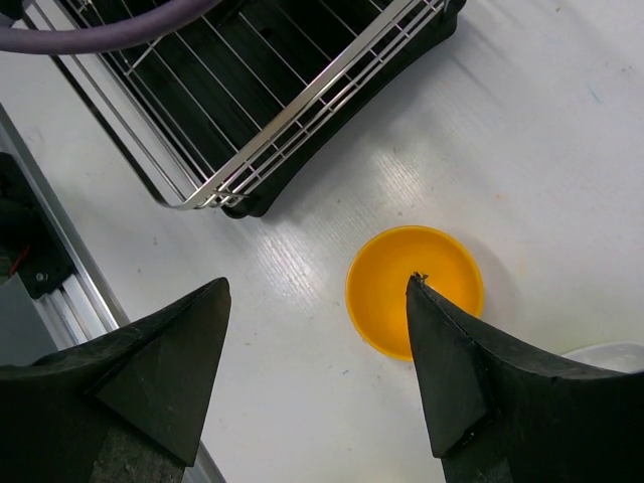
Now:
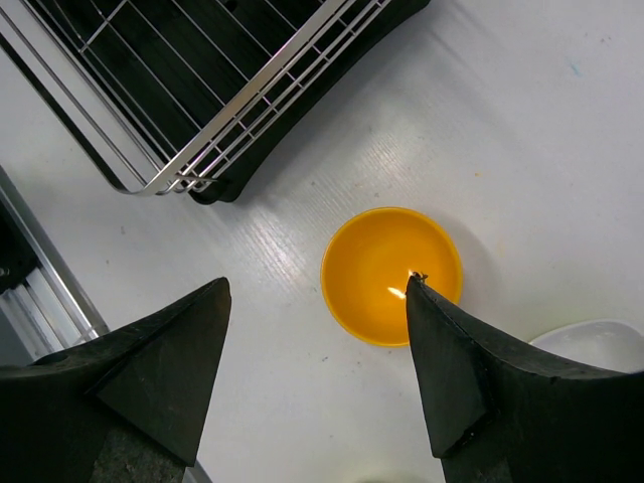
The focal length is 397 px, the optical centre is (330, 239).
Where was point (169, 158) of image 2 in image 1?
[206, 176]
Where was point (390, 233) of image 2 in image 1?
[413, 251]
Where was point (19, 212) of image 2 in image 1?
[60, 222]
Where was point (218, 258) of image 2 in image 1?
[245, 269]
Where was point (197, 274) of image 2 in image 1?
hidden
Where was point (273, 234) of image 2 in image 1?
[298, 249]
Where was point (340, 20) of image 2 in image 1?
[371, 51]
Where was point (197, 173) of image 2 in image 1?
[231, 190]
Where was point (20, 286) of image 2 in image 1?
[56, 291]
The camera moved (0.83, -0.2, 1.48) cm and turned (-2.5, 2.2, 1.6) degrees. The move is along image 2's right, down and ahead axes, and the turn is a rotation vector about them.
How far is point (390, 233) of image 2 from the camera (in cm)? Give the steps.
Same point in image 1: (413, 251)
Lens distortion: small
Corrected for the turn = (413, 251) rotated by (2.5, -2.2, -1.6) degrees = (397, 232)
Disparity in x = 397 - 390 = 7 px, too small to triangulate
Estimated depth ≈ 34.0 cm
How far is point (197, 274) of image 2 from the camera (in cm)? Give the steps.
Same point in image 1: hidden, so can't triangulate
Estimated depth ≈ 41.7 cm
